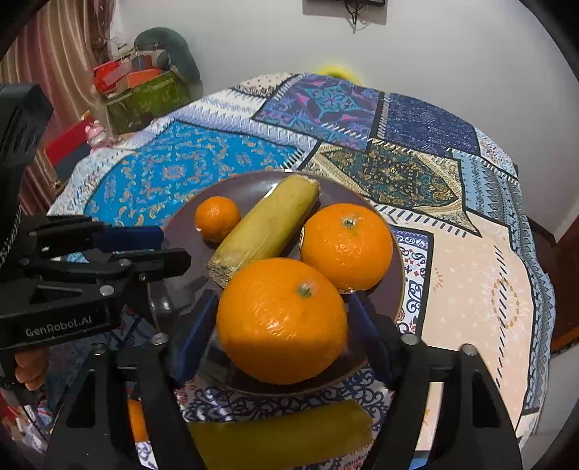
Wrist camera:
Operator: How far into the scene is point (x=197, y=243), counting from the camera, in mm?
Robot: 180 millimeters
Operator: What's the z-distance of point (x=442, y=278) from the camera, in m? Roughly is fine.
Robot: 0.16 meters
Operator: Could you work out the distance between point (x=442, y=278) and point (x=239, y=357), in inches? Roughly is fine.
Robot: 7 inches
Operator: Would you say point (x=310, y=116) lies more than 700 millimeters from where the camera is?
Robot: Nope
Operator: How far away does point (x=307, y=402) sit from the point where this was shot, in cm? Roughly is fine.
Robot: 11 centimeters
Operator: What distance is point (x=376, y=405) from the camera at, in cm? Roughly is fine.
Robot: 11 centimeters
